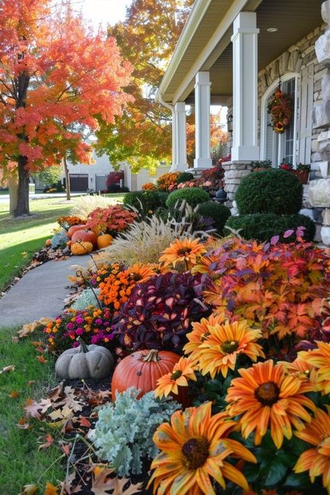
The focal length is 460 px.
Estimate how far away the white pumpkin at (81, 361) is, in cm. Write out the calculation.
Edge pixels: (56, 361), (114, 360)
True span ≈ 37.1 cm
Span in the image = √((114 - 56)² + (361 - 360)²) = 58 px
Depth = focal length × true span / span in the image = 460 × 37.1 / 58 = 294.2 cm
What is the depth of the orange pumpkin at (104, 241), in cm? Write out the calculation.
Edge pixels: (96, 240), (113, 240)
True span ≈ 26.2 cm
Span in the image = 113 - 96 = 17 px
Depth = focal length × true span / span in the image = 460 × 26.2 / 17 = 708.9 cm
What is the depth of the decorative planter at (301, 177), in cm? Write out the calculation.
Edge pixels: (292, 169), (306, 184)
True span ≈ 36.5 cm
Span in the image = √((306 - 292)² + (184 - 169)²) = 21 px
Depth = focal length × true span / span in the image = 460 × 36.5 / 21 = 799.5 cm
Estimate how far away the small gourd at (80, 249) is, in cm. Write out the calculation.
Edge pixels: (70, 249), (93, 247)
True span ≈ 35.6 cm
Span in the image = √((93 - 70)² + (249 - 247)²) = 23 px
Depth = focal length × true span / span in the image = 460 × 35.6 / 23 = 712.0 cm
